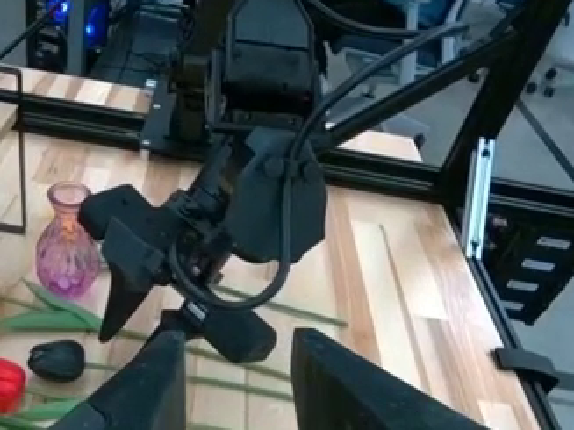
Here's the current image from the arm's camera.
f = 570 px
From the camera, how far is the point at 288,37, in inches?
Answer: About 16.1 in
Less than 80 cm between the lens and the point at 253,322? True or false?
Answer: True
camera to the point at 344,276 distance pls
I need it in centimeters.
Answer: About 65.9 cm
